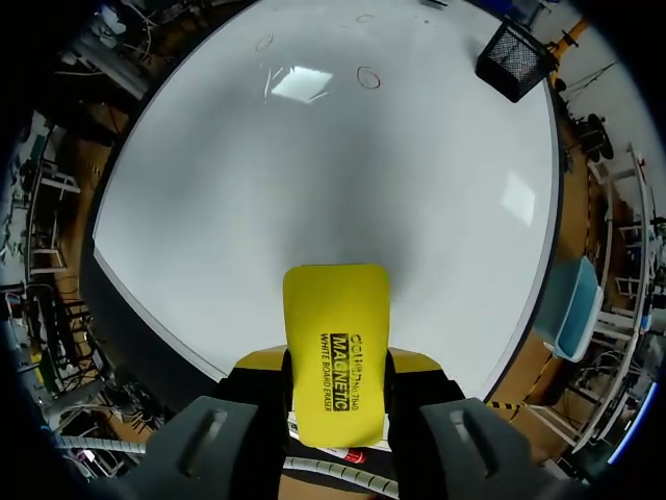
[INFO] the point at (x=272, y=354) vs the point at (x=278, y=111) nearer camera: The point at (x=272, y=354).
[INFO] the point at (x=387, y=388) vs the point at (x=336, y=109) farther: The point at (x=336, y=109).
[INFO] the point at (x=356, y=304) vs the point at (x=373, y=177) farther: The point at (x=373, y=177).
